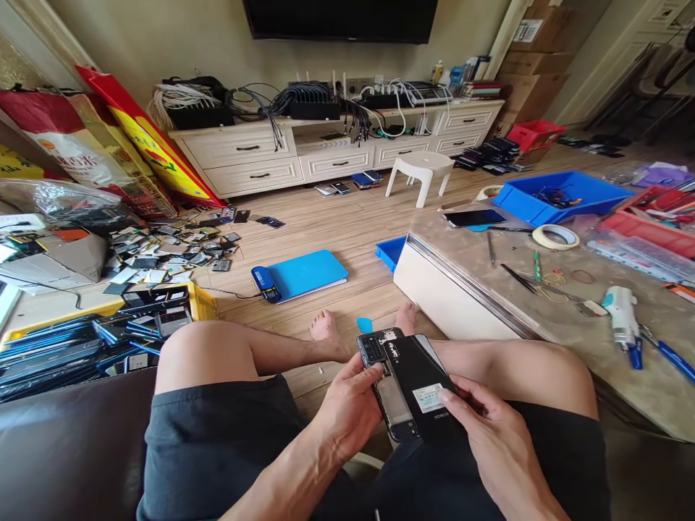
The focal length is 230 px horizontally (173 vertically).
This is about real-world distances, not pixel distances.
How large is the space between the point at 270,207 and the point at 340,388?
1.360 meters

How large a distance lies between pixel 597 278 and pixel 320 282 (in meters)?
0.798

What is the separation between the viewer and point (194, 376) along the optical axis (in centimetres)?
31.9

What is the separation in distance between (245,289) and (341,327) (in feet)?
1.473

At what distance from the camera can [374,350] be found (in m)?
0.334

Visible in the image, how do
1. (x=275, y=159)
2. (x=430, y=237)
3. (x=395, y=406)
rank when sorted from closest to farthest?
1. (x=395, y=406)
2. (x=430, y=237)
3. (x=275, y=159)

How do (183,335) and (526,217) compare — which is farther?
(526,217)

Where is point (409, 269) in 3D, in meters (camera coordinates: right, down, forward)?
(0.202, 0.040, 0.731)

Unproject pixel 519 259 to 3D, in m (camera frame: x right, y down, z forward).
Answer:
(0.412, -0.004, 0.527)

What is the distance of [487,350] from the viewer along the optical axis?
1.393ft

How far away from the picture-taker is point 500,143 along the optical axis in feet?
5.550

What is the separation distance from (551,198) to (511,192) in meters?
0.198

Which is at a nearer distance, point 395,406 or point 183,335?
point 395,406

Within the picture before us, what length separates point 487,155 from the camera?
1.711 meters

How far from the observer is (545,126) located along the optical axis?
1800 mm

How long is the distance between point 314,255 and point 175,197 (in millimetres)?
1176

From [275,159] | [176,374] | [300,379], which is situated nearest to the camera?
[176,374]

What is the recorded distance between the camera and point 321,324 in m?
0.782

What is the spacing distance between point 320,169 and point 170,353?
1.390 meters

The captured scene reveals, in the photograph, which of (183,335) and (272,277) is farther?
(272,277)

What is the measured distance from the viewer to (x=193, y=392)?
0.306 m

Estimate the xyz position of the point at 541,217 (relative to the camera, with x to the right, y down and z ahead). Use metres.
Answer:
(0.519, -0.152, 0.587)

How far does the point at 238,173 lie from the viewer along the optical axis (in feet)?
4.081
